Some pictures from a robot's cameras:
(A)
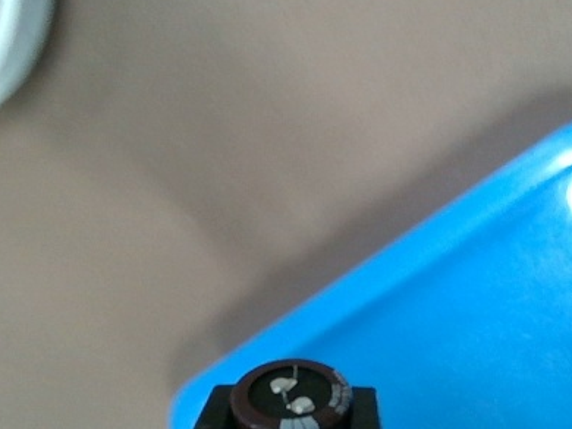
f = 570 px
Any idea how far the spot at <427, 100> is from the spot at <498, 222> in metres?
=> around 0.062 metres
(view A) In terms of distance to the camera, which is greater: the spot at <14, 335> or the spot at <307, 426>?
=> the spot at <14, 335>
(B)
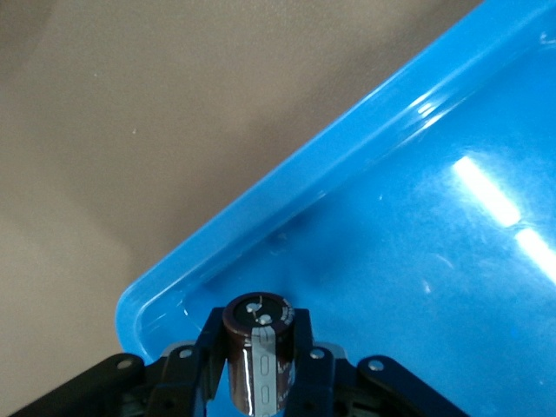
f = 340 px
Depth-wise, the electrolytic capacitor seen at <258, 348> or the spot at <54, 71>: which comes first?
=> the electrolytic capacitor seen at <258, 348>
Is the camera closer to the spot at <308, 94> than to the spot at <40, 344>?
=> yes
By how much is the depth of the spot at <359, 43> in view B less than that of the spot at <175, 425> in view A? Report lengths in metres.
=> 0.143 metres
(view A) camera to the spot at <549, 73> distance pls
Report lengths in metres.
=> around 0.225 metres
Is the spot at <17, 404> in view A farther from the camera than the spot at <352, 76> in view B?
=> yes
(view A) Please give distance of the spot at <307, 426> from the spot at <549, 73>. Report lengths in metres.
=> around 0.177 metres
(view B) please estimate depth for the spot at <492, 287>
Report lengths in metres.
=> around 0.152 metres
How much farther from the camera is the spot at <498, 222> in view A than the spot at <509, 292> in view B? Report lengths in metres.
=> 0.091 metres
